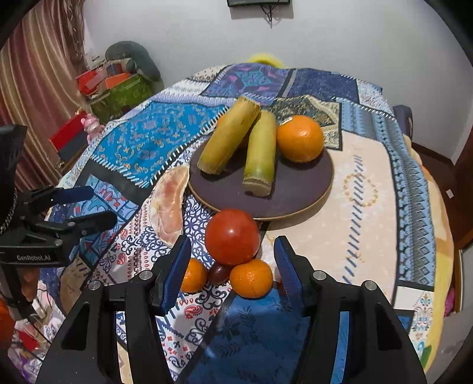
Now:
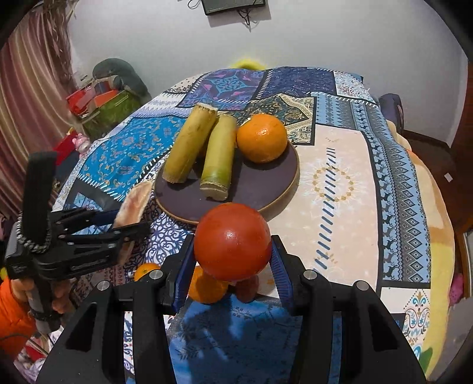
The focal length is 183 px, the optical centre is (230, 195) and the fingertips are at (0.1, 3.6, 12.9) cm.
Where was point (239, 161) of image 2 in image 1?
[277, 159]
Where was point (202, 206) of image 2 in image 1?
[239, 200]
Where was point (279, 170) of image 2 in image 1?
[315, 172]
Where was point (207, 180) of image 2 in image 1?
[253, 176]
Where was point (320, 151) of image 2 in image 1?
[348, 157]
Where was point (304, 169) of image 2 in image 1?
[334, 173]
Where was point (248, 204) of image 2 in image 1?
[287, 203]
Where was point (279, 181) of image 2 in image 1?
[316, 182]
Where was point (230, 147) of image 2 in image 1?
[273, 144]
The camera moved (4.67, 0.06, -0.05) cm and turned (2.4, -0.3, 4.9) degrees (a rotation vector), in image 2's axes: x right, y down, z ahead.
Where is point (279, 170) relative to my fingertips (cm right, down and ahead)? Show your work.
Match in image 1: (315, 172)
Lens distortion: too large to triangulate
Estimated depth ≈ 21.9 cm
Right of the camera ≈ 6.0 cm
Down from the camera ≈ -3.1 cm
From the fingertips = (right, down, depth) - fingertips = (6.0, -3.1, 21.9) - (0.1, 3.6, 12.9) = (5.9, -6.7, 9.0) cm
Is that point where the fingertips would close? no
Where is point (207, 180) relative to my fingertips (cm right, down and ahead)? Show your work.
Match in image 1: (253, 176)
Lens distortion: small
Without the rotation = (253, 176) rotated by (-2.4, 0.3, -4.9) degrees = (253, 182)
Disparity in x = 253 - 207 = 46 px
Pixels from centre = 253 - 230 = 23 px
Depth = (focal length × move right - pixels from centre × move ahead) / disparity = (183 × 4.67 - 23 × (-0.05)) / 46 = (854.61 - (-1.15)) / 46 = 855.76 / 46 = 18.6 cm
Right of the camera = (x - centre x) × depth / focal length = (207 - 230) × 18.6 / 183 = -2.3 cm
Down from the camera = (y - centre y) × depth / focal length = (180 - 195) × 18.6 / 183 = -1.5 cm
From the fingertips = (right, down, depth) - fingertips = (-2.3, -1.5, 18.6) - (0.1, 3.6, 12.9) = (-2.4, -5.1, 5.7) cm
Is that point where the fingertips would close? no
